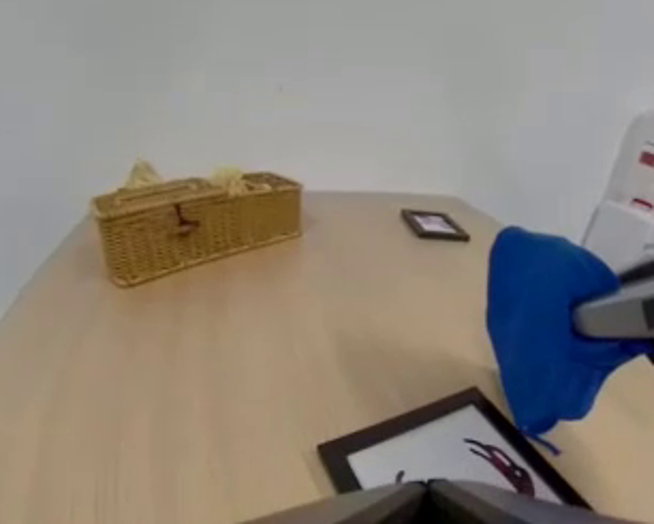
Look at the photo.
Query: Compared to the point at 306,193, how much farther from the lens is the point at 569,204? A rough figure will do.
Result: roughly 264 mm
Query: For this image, determine the depth of the point at 144,512. A rough figure will do.
Result: roughly 170 mm
Query: Is the point at 405,114 at a shallower depth than the point at 370,454?
Result: no
